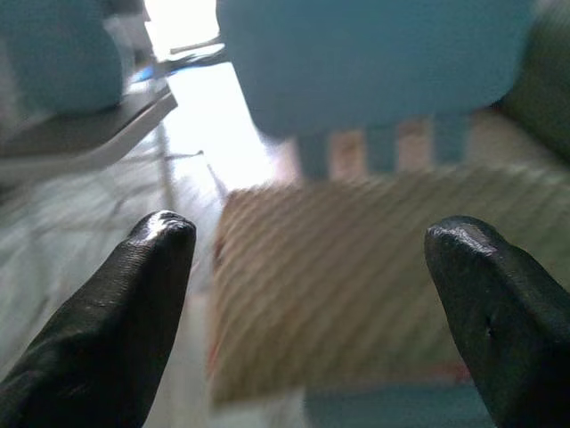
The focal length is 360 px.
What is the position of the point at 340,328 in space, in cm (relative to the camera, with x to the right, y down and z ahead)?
(4.3, 9.5, 29.8)

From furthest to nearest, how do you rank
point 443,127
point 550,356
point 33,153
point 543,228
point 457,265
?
1. point 33,153
2. point 443,127
3. point 543,228
4. point 457,265
5. point 550,356

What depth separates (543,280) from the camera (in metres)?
0.066

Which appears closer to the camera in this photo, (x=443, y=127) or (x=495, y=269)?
(x=495, y=269)

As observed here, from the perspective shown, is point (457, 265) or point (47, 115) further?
point (47, 115)

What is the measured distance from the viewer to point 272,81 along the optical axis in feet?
1.335

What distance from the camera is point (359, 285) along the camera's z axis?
12.68 inches

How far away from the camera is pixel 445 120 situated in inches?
17.43

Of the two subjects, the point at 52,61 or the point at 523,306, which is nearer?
the point at 523,306

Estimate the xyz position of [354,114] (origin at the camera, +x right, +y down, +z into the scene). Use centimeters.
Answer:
(7.7, -11.6, 43.1)

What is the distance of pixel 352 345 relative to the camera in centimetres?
29.0

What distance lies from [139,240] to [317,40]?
37.1 cm

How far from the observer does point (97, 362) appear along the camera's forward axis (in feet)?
0.190

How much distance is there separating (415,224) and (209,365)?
236 millimetres

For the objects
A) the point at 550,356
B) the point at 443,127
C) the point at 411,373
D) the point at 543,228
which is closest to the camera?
the point at 550,356

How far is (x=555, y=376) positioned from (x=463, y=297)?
0.086 feet

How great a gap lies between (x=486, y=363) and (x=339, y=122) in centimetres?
38.7

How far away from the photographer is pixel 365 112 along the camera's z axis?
431 mm

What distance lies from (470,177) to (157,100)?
70.7cm

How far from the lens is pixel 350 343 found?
0.290 metres

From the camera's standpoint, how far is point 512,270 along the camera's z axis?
0.227ft

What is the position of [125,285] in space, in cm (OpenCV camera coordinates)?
(-3.0, 1.3, 6.6)

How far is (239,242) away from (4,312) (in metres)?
0.894
